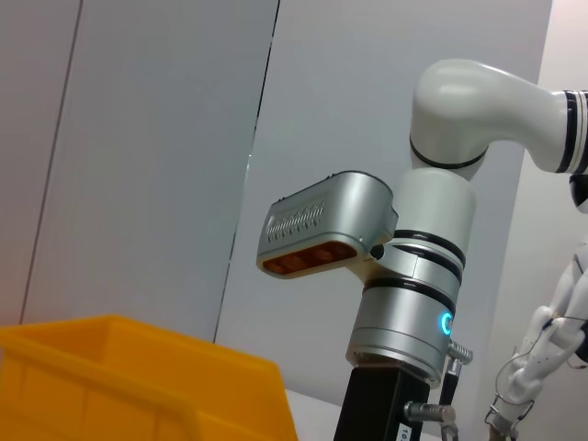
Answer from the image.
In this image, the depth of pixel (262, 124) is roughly 888 mm.
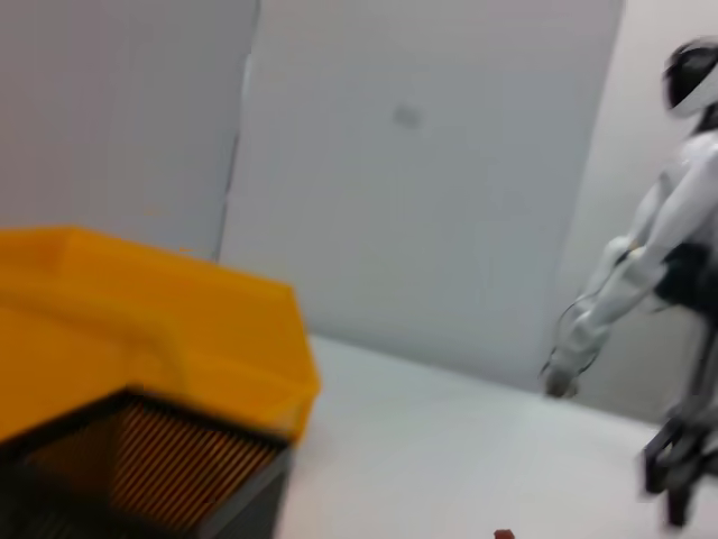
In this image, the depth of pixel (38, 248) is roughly 467 mm.
